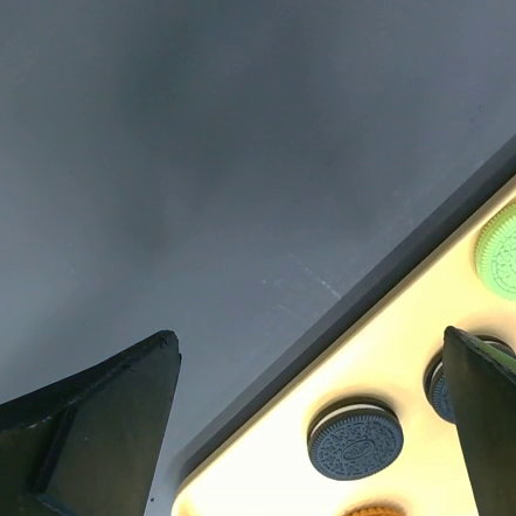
If this photo were rotated 180 degrees, would the round black cookie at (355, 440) end up right of centre?
1: yes
2: no
2
If the robot shifts sideways to the camera's left, does it go toward or away from the round black cookie?
1: away from
2: toward
1
